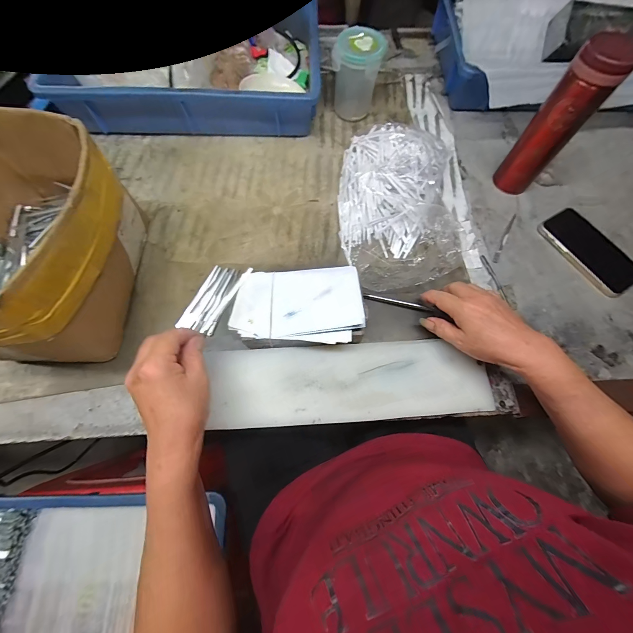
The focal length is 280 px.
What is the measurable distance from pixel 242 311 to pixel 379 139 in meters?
0.351

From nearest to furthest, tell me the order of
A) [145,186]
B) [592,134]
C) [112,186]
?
[112,186] → [145,186] → [592,134]

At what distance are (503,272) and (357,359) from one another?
0.858ft

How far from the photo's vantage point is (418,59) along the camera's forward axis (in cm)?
59.2

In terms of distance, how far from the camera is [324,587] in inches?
7.98

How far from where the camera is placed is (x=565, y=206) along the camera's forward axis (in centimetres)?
45.3

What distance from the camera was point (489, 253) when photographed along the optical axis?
43.0 cm

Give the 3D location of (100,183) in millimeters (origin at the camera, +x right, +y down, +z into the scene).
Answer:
(-226, -140, 294)

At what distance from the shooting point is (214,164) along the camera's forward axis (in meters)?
0.483

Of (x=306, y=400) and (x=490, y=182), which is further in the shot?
(x=490, y=182)

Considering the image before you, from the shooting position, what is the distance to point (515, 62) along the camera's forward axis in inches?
18.78

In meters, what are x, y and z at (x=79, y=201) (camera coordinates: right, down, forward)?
(-0.221, -0.107, 0.262)

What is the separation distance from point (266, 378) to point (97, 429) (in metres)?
0.204

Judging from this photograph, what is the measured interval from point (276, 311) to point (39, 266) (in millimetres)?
215

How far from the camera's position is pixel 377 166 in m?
0.437

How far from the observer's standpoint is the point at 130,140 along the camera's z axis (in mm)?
496

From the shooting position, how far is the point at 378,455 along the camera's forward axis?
406 millimetres

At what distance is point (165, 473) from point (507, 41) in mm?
778

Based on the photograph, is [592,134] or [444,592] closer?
[444,592]

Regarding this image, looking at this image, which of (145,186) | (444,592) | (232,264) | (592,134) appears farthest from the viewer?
(592,134)

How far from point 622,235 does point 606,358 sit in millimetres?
205

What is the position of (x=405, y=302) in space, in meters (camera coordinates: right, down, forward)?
(0.122, -0.019, 0.388)

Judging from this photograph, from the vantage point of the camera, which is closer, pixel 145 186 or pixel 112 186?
pixel 112 186
